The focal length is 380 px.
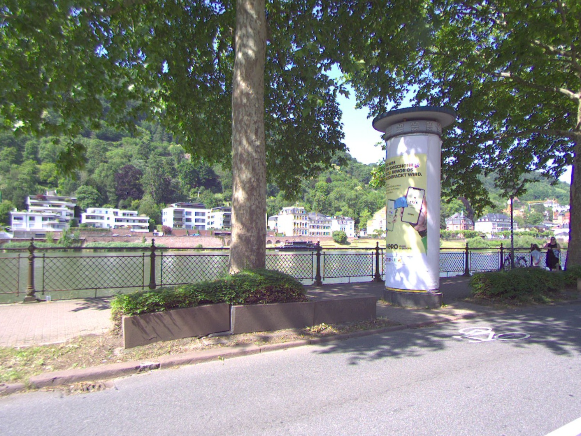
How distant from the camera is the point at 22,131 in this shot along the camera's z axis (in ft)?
25.1

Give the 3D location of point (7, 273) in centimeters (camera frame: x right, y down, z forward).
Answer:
(-579, 110, 753)

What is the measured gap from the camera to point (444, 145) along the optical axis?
1925 centimetres

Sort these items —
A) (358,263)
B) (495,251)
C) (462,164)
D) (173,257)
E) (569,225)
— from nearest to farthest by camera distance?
1. (173,257)
2. (358,263)
3. (569,225)
4. (495,251)
5. (462,164)

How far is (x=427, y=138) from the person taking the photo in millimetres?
8918

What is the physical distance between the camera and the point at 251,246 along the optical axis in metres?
6.81

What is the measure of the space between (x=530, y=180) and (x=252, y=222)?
694 inches

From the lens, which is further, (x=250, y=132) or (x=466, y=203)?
(x=466, y=203)

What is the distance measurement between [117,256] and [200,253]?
2000 mm

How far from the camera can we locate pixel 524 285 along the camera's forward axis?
1030cm

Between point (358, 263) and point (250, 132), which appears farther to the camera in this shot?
point (358, 263)

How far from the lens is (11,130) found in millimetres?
6567

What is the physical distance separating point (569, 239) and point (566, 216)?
805 mm

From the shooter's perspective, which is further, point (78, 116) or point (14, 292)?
point (14, 292)

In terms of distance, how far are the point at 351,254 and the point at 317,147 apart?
4196 millimetres

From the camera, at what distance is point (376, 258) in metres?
13.2

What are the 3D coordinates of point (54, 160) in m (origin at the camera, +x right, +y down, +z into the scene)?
(-4.56, -1.07, 7.20)

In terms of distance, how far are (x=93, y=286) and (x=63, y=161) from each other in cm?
272

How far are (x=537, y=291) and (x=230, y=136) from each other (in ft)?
29.0

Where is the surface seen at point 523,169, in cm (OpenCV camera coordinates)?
(1094, -217, 1864)

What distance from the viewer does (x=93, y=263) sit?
27.5 ft

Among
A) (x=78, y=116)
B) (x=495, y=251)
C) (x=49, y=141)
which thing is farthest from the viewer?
(x=495, y=251)

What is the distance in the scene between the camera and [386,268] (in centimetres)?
911
